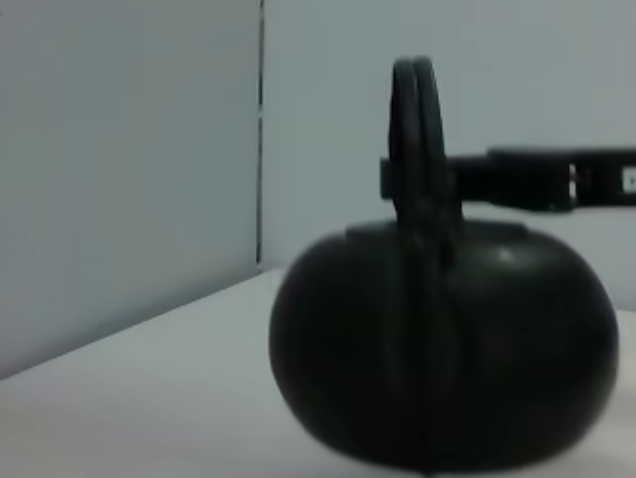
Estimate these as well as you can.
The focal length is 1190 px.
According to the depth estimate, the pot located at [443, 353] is 38.8 cm from the camera.
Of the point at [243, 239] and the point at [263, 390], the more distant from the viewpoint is the point at [243, 239].
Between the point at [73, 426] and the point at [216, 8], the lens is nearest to the point at [73, 426].
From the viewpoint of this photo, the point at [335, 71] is 92.3 cm away.
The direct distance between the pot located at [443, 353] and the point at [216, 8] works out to 53.2 cm.
